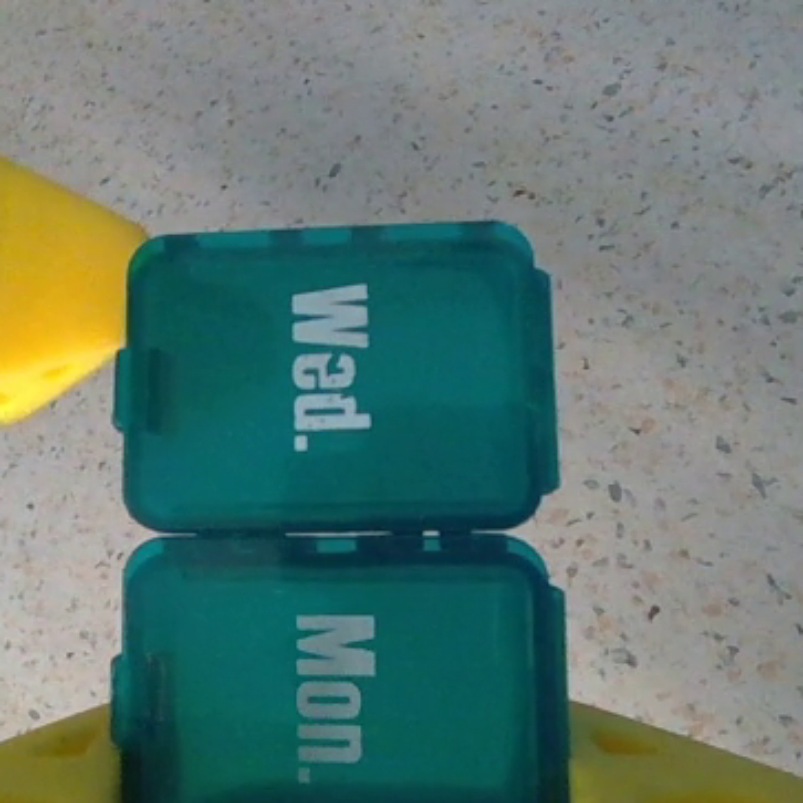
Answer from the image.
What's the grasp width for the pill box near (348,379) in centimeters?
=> 2.8 cm
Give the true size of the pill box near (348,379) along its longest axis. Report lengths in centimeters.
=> 4.0 cm
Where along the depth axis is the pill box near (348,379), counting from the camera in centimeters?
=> 7.9 cm
